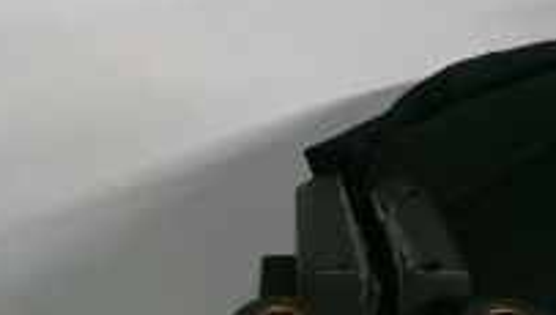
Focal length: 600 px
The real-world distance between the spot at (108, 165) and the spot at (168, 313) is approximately five centimetres.
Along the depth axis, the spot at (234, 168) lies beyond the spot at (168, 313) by four centimetres.
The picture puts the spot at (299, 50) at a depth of twenty-five centimetres.
